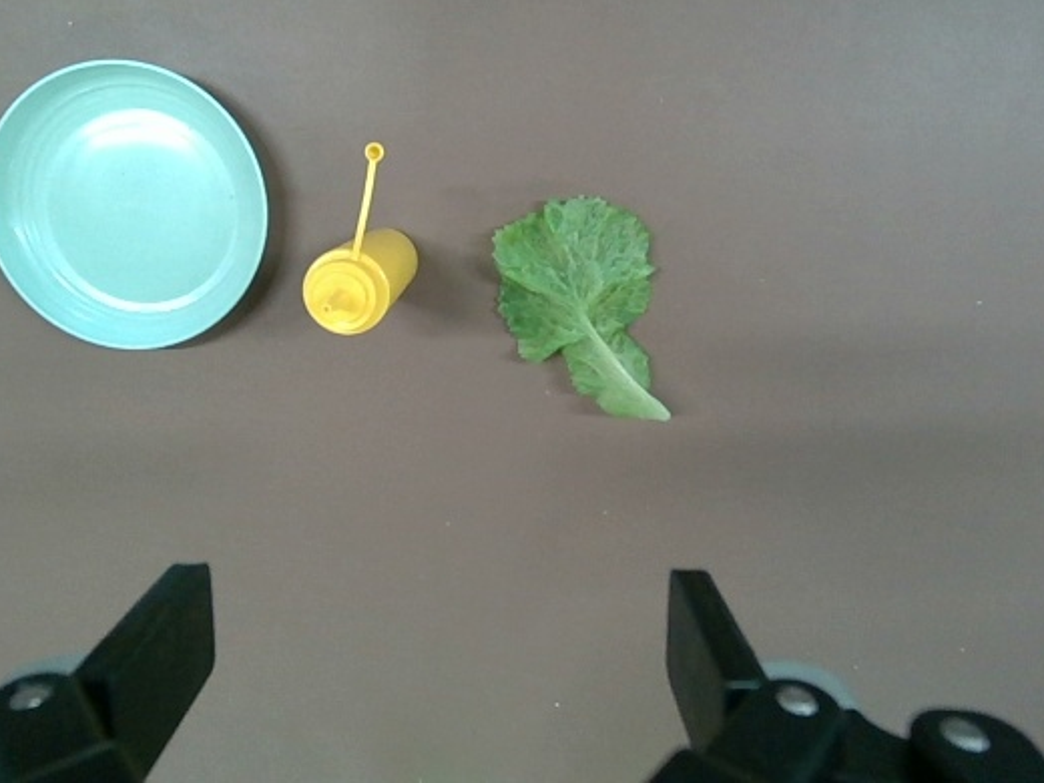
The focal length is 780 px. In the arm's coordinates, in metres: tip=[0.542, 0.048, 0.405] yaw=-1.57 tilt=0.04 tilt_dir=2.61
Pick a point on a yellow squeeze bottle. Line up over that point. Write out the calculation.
Yellow squeeze bottle: at (358, 280)
Spot straight below the gripper: (489, 305)
Offset right in the image ~ -0.065 m
Offset up in the image ~ 0.037 m
Image right, in the arm's axes = (cos(yaw), sin(yaw)) = (cos(-1.57), sin(-1.57)) = (0.001, -1.000)
Image up, in the arm's axes = (-sin(yaw), cos(yaw)) = (1.000, 0.001)
Move = offset right * image right + offset up * image up = -0.065 * (0.001, -1.000) + 0.037 * (1.000, 0.001) = (0.037, 0.065) m
New position = tip + move = (0.542, 0.048) + (0.037, 0.065) = (0.579, 0.113) m
Length of the move = sqrt(0.037**2 + 0.065**2) = 0.075 m
Lined up before moving (within 0.02 m)? 0.075 >= 0.02, so no
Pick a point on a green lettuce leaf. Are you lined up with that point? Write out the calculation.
Green lettuce leaf: at (571, 262)
Spot straight below the gripper: (489, 305)
Offset right in the image ~ 0.058 m
Offset up in the image ~ 0.032 m
Image right, in the arm's axes = (cos(yaw), sin(yaw)) = (cos(-1.57), sin(-1.57)) = (0.001, -1.000)
Image up, in the arm's axes = (-sin(yaw), cos(yaw)) = (1.000, 0.001)
Move = offset right * image right + offset up * image up = 0.058 * (0.001, -1.000) + 0.032 * (1.000, 0.001) = (0.032, -0.058) m
New position = tip + move = (0.542, 0.048) + (0.032, -0.058) = (0.574, -0.010) m
Length of the move = sqrt(0.032**2 + (-0.058)**2) = 0.066 m
Lined up (within 0.02 m)? 0.066 >= 0.02, so no
